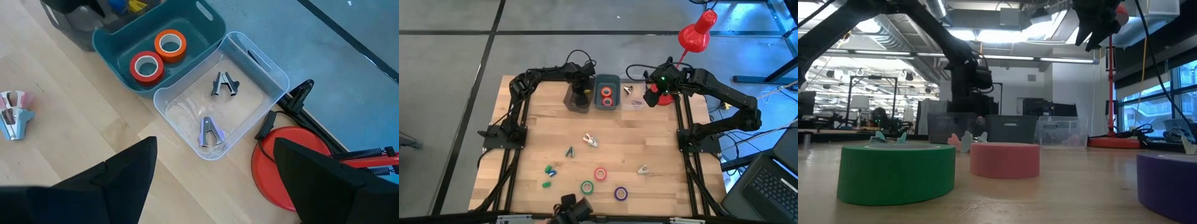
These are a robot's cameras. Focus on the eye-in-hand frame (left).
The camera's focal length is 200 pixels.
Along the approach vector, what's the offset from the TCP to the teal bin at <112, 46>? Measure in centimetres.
About 28.1 centimetres.
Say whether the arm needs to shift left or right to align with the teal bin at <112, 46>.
Left.
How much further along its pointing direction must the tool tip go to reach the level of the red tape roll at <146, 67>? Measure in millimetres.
About 300 millimetres.
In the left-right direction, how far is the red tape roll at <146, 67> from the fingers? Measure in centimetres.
11.1 centimetres to the left.
